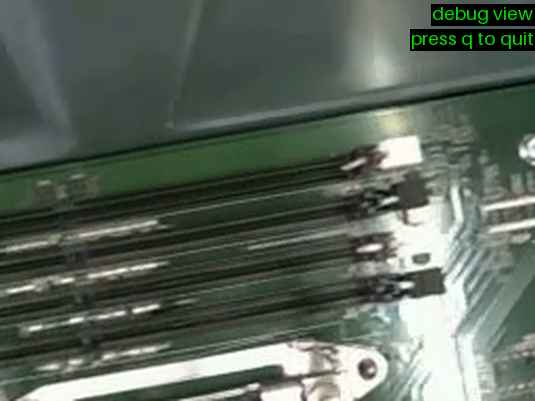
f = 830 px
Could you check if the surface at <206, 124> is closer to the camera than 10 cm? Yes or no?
No
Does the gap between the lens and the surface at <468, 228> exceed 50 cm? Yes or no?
No
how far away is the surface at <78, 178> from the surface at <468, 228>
Roughly 9.8 cm in a straight line.
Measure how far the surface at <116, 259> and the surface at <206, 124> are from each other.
~3.9 cm
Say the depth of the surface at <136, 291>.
The camera is 19.9 cm from the surface at <136, 291>.
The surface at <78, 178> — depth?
The camera is 20.1 cm from the surface at <78, 178>.
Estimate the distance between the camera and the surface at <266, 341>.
20.3 cm or so.
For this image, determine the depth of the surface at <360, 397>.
That's 20.7 cm.
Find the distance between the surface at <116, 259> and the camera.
19.9 cm or so.
